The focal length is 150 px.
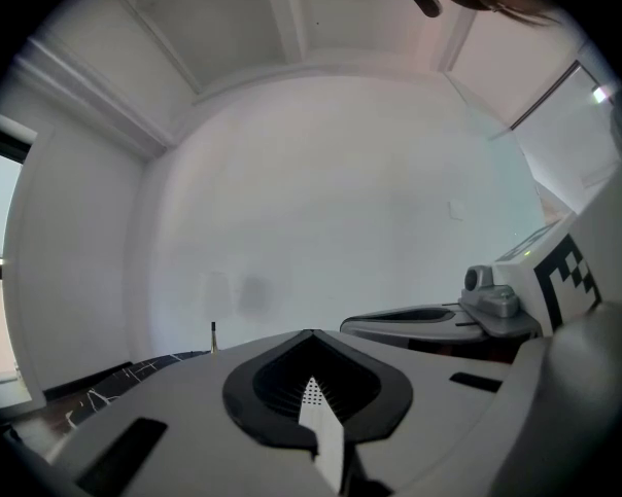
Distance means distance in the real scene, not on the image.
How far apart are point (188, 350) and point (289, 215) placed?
37.96 inches

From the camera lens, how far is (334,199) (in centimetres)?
66.8

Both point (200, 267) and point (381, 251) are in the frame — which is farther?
point (200, 267)

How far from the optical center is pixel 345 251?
63.6 cm

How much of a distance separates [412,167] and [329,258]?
2.032ft

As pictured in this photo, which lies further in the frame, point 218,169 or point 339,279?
point 218,169

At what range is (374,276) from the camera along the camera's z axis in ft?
2.00

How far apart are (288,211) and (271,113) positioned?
70.2 cm

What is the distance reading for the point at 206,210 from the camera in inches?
29.43

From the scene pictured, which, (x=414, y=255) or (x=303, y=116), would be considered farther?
(x=303, y=116)

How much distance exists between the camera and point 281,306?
0.64 metres

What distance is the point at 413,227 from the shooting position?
613mm

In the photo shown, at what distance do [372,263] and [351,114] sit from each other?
835 mm

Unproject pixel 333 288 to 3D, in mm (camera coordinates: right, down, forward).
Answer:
(91, 165, 622)

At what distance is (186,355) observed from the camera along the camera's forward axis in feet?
1.60

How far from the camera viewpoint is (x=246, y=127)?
79.2cm

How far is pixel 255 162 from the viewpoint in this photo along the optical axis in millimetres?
744

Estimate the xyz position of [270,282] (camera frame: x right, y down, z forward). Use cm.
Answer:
(-17.8, 14.8, 65.6)

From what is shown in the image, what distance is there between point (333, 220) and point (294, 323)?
1.553 ft

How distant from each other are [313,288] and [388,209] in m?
0.47

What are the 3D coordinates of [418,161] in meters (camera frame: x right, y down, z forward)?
(0.547, -0.450, 0.643)
